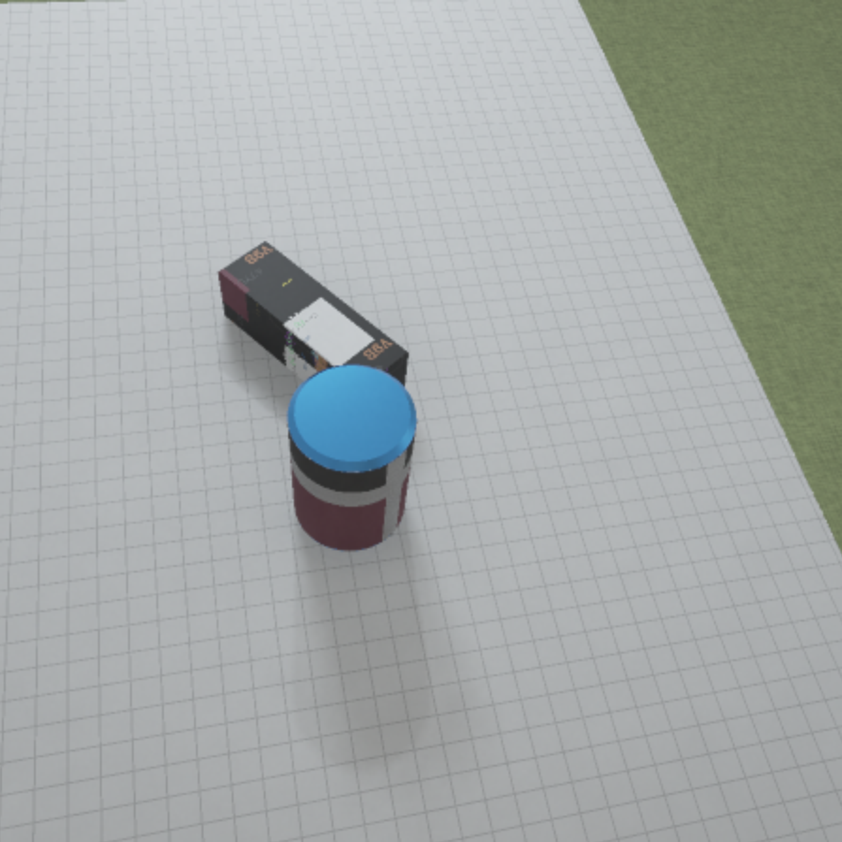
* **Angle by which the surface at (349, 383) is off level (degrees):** 0
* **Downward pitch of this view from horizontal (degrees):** 56
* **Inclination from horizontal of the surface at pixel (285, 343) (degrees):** 90
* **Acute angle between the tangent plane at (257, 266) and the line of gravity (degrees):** 90
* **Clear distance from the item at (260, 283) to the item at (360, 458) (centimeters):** 2.3
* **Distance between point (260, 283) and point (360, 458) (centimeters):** 20.3
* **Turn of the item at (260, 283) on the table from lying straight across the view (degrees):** 42
